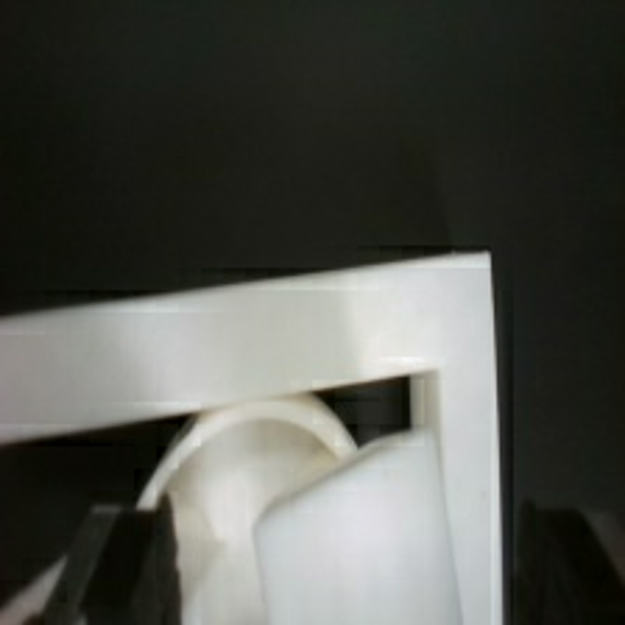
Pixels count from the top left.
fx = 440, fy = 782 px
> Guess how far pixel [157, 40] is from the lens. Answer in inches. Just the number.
6
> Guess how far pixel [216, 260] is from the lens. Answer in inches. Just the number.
6
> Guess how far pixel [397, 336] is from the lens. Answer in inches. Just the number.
6
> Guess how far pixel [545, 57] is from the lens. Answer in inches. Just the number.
7
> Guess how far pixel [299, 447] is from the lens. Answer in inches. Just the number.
6
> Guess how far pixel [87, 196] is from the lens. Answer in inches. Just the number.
6
